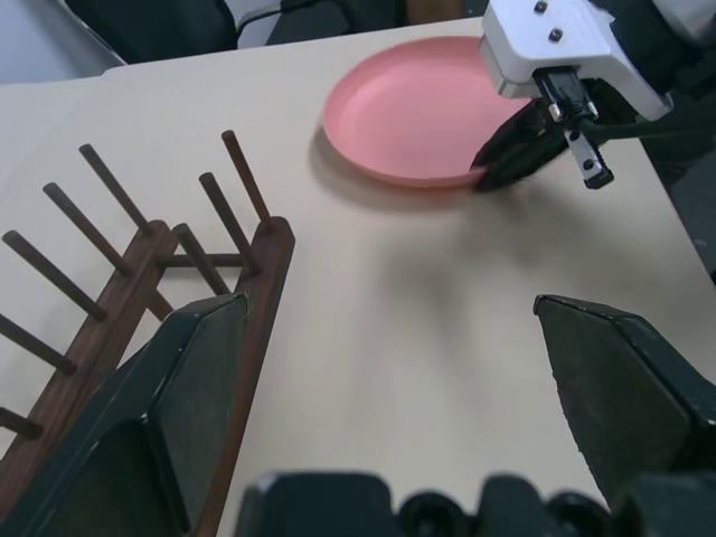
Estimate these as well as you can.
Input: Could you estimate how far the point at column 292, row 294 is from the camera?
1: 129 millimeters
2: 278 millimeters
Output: 2
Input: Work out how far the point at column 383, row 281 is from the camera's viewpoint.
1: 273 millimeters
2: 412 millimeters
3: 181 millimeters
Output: 1
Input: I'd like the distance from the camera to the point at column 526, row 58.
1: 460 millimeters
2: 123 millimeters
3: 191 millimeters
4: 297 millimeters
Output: 3
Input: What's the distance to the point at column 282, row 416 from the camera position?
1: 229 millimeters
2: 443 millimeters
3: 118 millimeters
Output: 1
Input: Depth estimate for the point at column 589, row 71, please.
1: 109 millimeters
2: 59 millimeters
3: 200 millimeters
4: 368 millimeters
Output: 3
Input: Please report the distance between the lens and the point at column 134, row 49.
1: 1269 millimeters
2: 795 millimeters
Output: 2
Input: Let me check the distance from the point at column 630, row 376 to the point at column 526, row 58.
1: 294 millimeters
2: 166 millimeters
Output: 2
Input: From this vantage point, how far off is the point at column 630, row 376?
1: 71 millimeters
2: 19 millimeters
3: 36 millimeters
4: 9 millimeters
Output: 1
